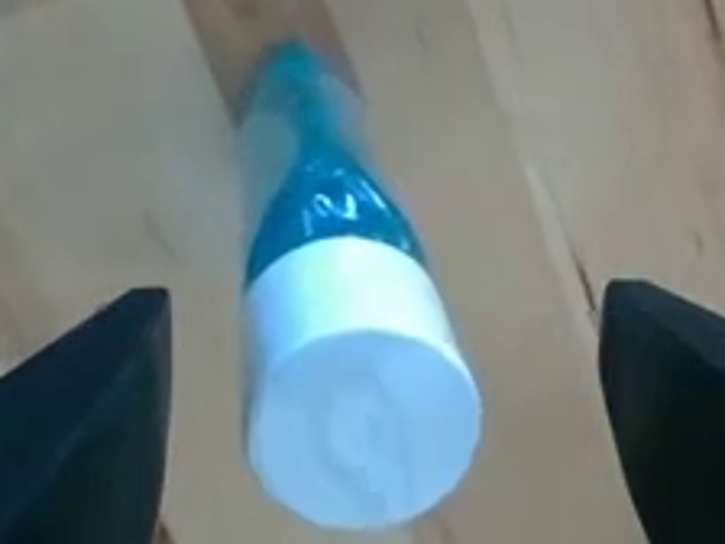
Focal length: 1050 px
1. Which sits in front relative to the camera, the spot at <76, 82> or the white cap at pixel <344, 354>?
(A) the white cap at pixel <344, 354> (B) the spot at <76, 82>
A
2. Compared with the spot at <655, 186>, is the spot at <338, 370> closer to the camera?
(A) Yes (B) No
A
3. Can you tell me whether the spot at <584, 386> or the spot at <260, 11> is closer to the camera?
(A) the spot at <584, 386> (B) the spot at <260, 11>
B
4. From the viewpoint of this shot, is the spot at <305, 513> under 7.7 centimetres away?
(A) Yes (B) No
B
